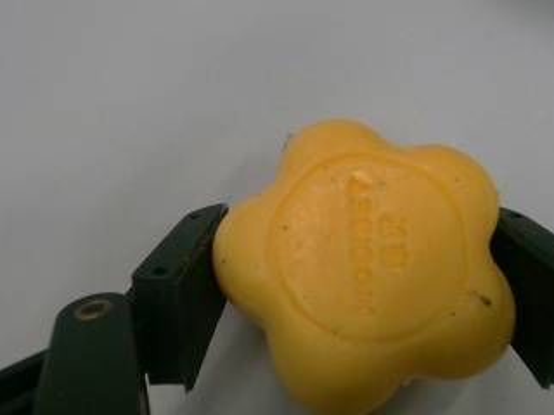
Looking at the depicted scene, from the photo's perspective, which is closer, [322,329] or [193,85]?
[322,329]

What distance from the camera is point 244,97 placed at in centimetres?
13.8

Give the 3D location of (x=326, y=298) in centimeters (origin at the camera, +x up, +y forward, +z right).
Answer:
(-1.5, 6.1, 0.8)

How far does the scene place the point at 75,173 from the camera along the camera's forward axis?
13.4 centimetres

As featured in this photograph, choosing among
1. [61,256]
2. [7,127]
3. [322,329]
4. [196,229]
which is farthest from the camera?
[7,127]

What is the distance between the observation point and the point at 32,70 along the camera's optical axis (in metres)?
0.152

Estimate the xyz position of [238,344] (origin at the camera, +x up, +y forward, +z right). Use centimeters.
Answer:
(-3.9, 10.8, -1.1)

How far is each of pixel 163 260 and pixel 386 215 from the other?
42 millimetres

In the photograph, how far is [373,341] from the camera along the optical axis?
59 millimetres

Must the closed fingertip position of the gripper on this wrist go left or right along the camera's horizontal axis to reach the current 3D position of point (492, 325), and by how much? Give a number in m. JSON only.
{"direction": "right", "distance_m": 0.017}

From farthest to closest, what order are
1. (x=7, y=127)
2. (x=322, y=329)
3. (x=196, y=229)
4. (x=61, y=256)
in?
(x=7, y=127) > (x=61, y=256) > (x=196, y=229) > (x=322, y=329)

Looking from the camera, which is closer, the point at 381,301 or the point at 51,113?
the point at 381,301

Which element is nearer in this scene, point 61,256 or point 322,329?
point 322,329

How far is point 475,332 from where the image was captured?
6.0 cm

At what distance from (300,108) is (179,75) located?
4.8 cm

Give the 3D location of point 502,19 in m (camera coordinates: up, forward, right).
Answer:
(0.075, 0.142, 0.091)

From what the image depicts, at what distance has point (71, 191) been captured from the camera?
0.430 ft

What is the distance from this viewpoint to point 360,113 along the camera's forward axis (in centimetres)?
13.2

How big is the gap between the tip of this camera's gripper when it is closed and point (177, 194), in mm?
55

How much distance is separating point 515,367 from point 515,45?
11.7 centimetres

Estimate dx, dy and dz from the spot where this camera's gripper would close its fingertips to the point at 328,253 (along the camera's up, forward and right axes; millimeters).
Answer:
(0, -49, -11)

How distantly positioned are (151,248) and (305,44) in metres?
0.094

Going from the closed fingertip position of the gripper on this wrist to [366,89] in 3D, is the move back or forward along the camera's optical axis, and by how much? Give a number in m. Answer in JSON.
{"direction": "forward", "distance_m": 0.023}

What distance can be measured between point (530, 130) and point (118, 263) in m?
0.144

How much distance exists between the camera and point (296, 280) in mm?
62

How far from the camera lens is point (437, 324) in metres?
0.059

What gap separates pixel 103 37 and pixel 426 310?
0.158 m
